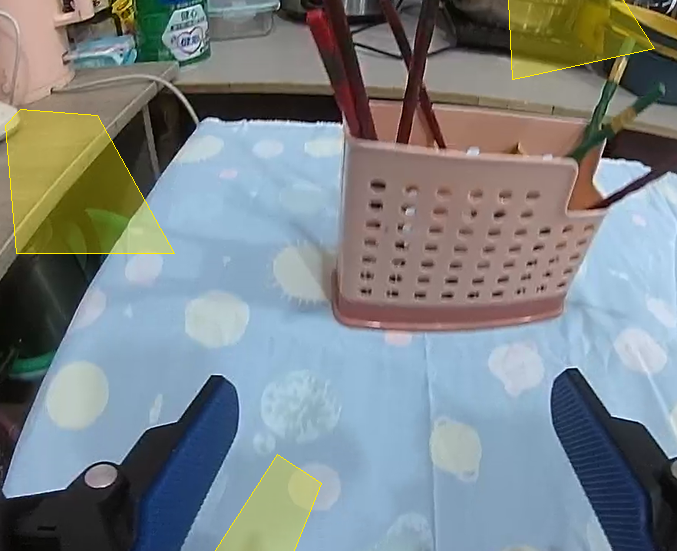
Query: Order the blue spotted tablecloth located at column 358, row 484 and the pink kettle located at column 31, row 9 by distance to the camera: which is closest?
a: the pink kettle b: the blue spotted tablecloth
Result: b
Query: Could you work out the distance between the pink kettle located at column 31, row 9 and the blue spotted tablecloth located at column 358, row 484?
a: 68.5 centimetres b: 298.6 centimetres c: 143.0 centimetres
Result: a
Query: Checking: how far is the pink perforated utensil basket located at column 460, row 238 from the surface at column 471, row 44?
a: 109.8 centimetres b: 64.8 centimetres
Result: b
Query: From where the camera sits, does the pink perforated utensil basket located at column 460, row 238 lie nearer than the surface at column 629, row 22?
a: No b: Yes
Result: b
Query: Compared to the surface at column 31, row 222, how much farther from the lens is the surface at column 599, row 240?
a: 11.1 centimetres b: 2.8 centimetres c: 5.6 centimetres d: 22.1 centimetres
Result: c
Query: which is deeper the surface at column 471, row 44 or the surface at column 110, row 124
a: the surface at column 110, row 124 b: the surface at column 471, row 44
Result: b
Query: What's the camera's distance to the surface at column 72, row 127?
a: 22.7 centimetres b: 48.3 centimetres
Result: b
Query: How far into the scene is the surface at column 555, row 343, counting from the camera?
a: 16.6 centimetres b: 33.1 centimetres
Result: b
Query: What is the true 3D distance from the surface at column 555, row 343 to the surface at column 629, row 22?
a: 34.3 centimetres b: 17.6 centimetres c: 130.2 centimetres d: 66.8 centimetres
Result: d
